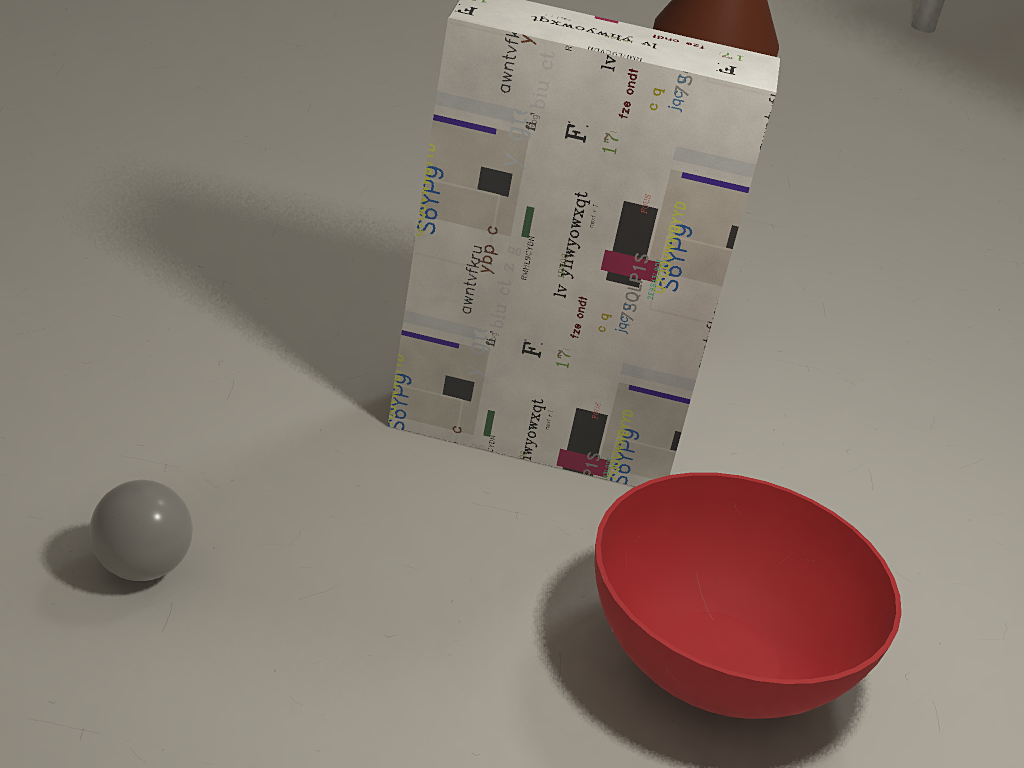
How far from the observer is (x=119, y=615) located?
0.881m

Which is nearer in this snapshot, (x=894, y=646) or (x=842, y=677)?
(x=842, y=677)

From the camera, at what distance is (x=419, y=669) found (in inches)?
34.83

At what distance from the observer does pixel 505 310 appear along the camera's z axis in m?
0.997

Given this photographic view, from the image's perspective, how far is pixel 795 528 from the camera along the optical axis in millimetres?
962

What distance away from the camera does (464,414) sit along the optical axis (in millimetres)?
1045

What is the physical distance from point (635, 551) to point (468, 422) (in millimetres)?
162

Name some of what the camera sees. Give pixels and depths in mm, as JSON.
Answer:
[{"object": "box", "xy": [574, 235], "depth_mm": 959}, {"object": "bowl", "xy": [743, 594], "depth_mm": 966}]

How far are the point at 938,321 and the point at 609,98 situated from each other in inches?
19.74

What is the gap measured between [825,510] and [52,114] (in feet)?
2.486

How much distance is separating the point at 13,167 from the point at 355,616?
554mm

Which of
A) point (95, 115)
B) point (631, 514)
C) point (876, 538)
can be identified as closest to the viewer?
point (631, 514)

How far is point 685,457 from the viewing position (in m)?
1.089

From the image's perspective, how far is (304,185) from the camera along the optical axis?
4.310ft

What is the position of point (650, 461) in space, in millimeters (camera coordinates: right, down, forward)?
(90, 50, 1039)

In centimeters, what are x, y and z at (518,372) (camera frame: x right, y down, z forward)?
(0.4, -0.7, 102.0)

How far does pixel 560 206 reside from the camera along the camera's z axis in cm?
95.1

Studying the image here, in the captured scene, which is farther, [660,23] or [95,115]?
[95,115]
